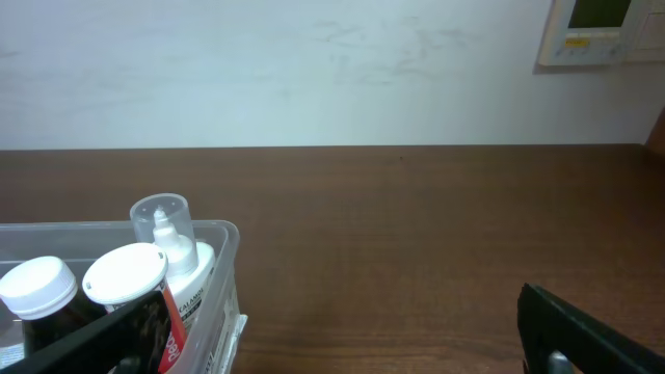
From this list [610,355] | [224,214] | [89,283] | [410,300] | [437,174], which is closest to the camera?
[610,355]

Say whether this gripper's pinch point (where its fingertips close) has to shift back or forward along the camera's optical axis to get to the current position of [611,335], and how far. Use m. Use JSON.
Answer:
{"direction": "back", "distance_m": 0.030}

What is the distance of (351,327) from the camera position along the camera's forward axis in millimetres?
288

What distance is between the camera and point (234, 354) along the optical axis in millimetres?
252

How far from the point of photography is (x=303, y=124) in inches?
24.05

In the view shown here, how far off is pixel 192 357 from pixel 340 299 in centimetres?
16.8

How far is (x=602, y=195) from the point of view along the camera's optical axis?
0.464 metres

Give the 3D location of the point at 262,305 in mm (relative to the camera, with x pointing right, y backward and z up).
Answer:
(-62, -310, -110)

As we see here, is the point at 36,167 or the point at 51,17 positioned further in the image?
the point at 36,167

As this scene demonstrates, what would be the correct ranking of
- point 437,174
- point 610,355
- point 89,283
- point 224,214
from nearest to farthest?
point 610,355 < point 89,283 < point 224,214 < point 437,174

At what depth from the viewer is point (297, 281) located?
1.103 feet

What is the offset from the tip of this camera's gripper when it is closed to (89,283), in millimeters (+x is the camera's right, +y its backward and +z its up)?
(-104, -50, -7)

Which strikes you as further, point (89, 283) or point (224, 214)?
point (224, 214)

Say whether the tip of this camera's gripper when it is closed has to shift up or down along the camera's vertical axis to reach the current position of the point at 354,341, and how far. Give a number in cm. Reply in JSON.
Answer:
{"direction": "down", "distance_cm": 9.3}

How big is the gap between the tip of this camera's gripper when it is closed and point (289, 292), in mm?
241

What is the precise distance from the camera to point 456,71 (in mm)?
562

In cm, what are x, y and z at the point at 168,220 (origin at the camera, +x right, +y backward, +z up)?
(-9.0, -18.9, -2.0)

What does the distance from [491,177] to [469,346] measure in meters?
0.318

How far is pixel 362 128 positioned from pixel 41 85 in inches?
22.33

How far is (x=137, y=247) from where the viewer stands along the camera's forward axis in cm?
16.3

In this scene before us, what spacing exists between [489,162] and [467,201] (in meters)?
0.143

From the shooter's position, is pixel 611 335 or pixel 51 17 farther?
pixel 51 17

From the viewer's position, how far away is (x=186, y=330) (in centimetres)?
19.3

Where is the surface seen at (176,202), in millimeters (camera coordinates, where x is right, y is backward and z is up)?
(-90, -196, -9)

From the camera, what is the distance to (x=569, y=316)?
70 millimetres

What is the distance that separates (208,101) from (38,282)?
461 mm

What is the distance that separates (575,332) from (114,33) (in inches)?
26.55
